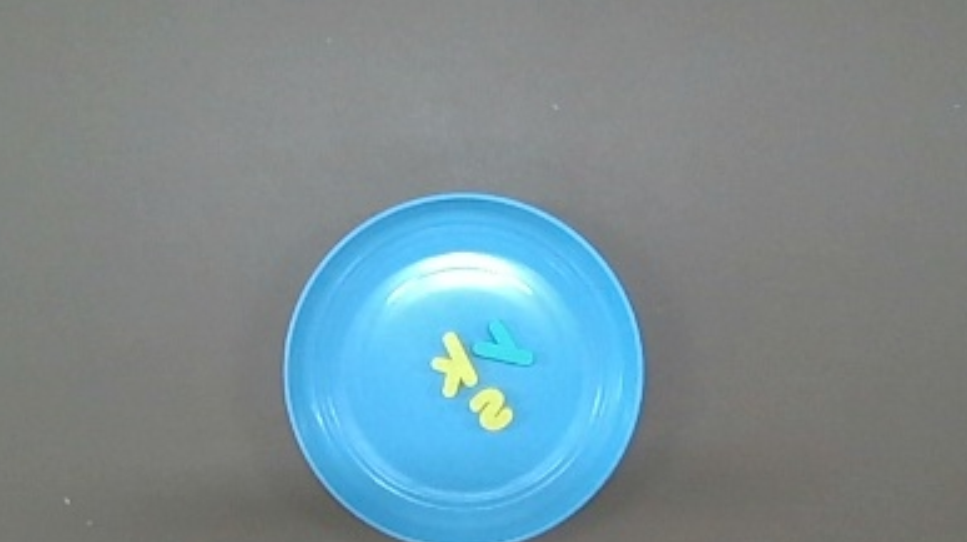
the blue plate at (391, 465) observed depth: 551 millimeters
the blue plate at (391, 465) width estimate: 197 millimeters
